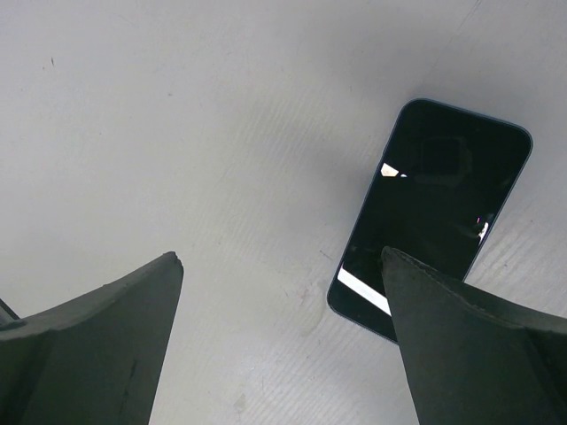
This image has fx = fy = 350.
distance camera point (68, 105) Somewhere near 30.9 cm.
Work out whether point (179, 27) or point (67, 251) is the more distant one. Point (67, 251) is the farther one.
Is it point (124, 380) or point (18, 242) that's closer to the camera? Point (124, 380) is closer.
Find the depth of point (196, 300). Estimated at 28.4 cm.
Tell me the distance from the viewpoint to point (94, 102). 29.7 cm or so.
